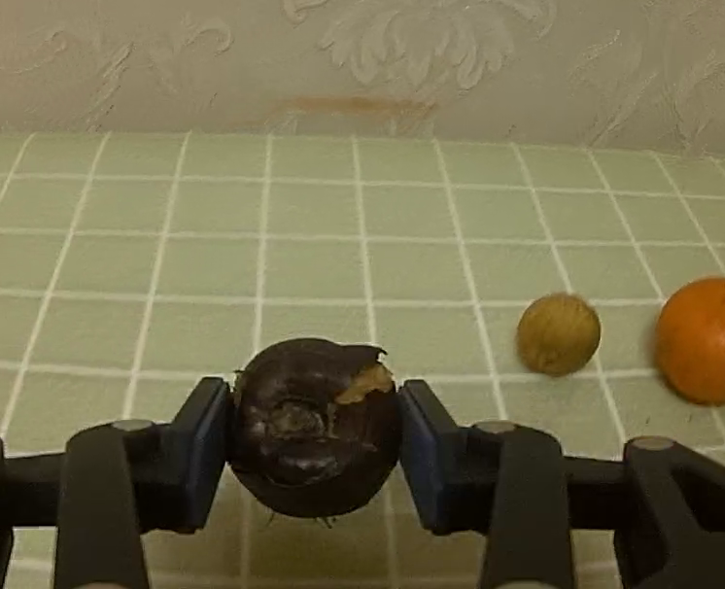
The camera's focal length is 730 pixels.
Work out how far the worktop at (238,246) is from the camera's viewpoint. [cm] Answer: About 26.3cm
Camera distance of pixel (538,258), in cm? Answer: About 27.2cm
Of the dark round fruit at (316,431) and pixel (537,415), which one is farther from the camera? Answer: Pixel (537,415)
